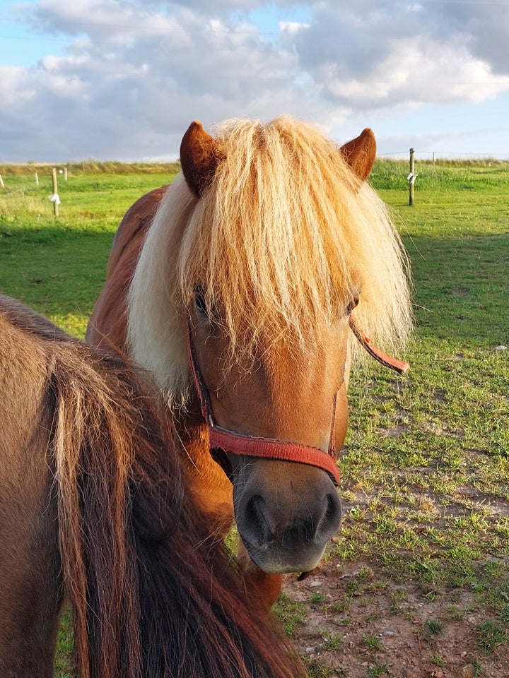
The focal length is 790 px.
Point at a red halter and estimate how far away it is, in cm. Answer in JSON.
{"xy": [271, 444], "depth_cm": 88.6}
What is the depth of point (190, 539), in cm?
72.0
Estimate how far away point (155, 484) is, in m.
0.725
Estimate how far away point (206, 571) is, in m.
0.709
